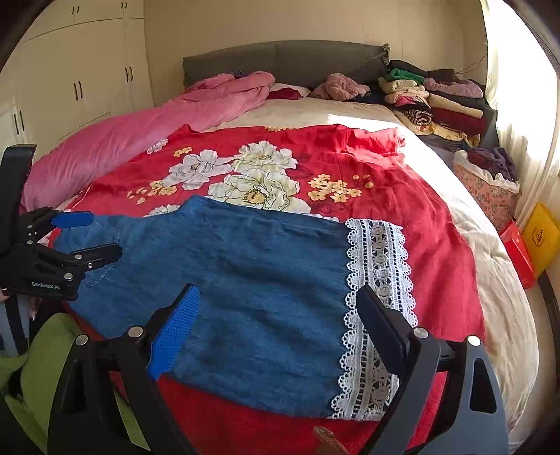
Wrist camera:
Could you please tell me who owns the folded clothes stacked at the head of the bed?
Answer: Sorry, I can't tell who owns them from the photo.
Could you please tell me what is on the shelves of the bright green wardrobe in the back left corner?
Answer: The wardrobe is actually white, and its doors are closed.
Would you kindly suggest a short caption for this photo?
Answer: Blue lace-trimmed fabric spread on a bed
Say which is more distant from the camera: pixel (323,244) or pixel (366,396). Use a full sentence.
Answer: Seen from the camera, of pixel (323,244) and pixel (366,396) the further one is pixel (323,244).
